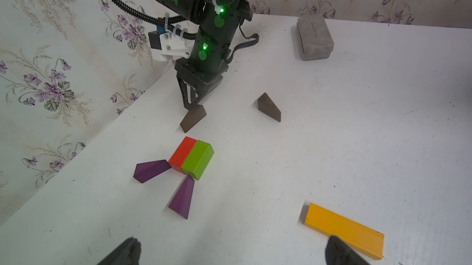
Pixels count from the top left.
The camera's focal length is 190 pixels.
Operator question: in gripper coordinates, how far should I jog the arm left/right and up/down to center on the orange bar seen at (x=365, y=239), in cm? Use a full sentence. To center the orange bar seen at (x=365, y=239) on the tool axis, the gripper moves 16.8 centimetres right and 12.5 centimetres down.
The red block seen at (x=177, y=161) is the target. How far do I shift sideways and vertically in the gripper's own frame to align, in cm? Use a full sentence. In the gripper's own frame, pointing the fingers straight at the red block seen at (x=177, y=161) calls for a shift of 10.0 centimetres left and 10.0 centimetres down.
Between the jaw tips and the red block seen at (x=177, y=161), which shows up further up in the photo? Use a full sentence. The red block seen at (x=177, y=161) is further up in the photo.
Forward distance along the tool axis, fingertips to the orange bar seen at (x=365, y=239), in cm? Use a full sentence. For the fingertips to be even with the orange bar seen at (x=365, y=239), the arm must advance 9.7 centimetres.
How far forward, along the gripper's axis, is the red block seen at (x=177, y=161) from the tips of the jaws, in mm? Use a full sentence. In the pointing direction, the distance still to close between the jaws and the red block seen at (x=177, y=161) is 227 millimetres.
